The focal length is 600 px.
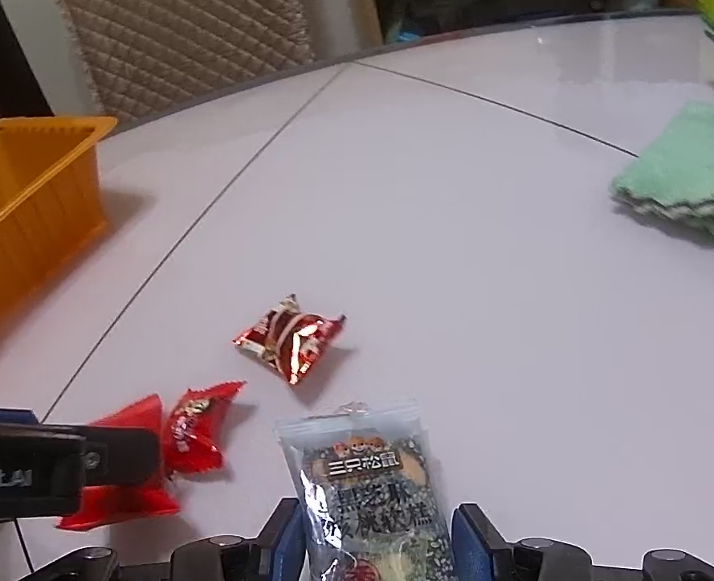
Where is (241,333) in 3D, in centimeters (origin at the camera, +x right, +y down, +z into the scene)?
(-5.1, 1.8, 25.9)

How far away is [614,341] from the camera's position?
0.722 ft

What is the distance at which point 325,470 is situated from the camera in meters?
0.140

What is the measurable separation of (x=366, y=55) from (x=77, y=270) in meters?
0.304

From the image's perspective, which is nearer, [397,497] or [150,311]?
[397,497]

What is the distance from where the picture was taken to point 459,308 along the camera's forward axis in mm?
251

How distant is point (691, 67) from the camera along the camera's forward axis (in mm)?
389

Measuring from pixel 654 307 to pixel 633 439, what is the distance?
0.220 feet

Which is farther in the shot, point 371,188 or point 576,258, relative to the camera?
point 371,188

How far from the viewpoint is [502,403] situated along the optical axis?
0.211 m

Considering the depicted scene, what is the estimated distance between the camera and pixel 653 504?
168 mm

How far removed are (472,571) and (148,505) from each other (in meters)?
0.134

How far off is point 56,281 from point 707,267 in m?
0.365

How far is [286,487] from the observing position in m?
0.205

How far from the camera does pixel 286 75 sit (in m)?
0.506

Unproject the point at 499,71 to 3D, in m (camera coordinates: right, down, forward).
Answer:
(0.104, -0.167, 0.425)

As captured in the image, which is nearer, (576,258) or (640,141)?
(576,258)
